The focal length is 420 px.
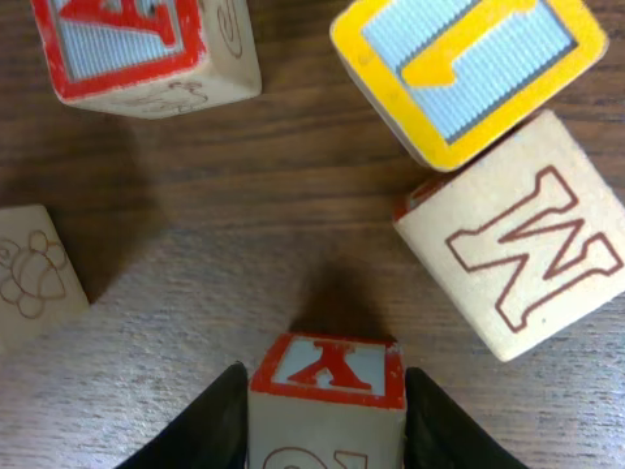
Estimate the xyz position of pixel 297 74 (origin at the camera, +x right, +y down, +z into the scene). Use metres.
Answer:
(-0.003, -0.037, 0.097)

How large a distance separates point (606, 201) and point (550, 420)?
0.211ft

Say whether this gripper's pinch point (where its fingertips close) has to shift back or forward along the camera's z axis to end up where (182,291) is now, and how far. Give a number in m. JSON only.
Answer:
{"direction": "forward", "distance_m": 0.018}

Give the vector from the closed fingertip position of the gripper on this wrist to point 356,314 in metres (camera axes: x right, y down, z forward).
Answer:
(0.009, -0.015, 0.010)

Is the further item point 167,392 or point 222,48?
point 167,392

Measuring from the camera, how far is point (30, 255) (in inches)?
4.07

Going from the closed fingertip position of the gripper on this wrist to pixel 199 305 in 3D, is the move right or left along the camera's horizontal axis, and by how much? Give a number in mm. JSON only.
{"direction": "left", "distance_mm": 32}

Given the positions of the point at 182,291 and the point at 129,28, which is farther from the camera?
the point at 182,291

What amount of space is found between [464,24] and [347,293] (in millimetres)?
64

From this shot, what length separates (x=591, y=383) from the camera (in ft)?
0.318

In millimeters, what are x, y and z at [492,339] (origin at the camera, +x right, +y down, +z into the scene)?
(30, 17, 69)

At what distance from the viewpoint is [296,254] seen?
4.13 inches

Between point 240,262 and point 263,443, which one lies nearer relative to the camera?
point 263,443

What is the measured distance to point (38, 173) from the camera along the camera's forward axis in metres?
0.115

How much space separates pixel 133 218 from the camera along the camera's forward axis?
0.366ft

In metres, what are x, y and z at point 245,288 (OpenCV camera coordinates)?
(-0.017, 0.014, 0.109)

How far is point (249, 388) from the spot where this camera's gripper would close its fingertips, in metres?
0.020

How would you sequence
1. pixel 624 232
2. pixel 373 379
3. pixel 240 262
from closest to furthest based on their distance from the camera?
pixel 624 232, pixel 373 379, pixel 240 262

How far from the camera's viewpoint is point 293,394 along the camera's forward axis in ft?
0.261

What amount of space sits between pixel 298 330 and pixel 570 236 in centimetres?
6.7

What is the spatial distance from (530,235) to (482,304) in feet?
0.044

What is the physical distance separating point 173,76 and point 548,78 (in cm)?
5.9

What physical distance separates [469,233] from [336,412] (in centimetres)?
4.0

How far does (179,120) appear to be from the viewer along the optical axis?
0.105 meters

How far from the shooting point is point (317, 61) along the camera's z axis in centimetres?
9.6

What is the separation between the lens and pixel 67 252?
0.384 feet

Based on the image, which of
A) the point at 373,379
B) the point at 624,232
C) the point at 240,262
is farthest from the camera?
the point at 240,262
